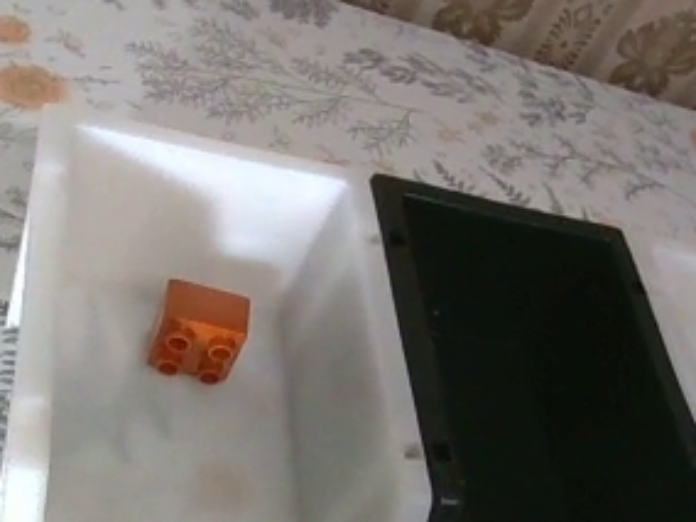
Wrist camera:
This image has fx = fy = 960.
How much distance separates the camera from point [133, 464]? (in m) 0.336 m
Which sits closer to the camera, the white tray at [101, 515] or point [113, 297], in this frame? the white tray at [101, 515]
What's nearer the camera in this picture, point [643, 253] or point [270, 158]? point [270, 158]
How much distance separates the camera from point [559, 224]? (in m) 0.401 m
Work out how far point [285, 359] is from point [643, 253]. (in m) 0.160 m
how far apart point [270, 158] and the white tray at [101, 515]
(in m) 0.141 m
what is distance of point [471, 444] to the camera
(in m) 0.401 m
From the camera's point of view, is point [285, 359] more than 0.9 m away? nope
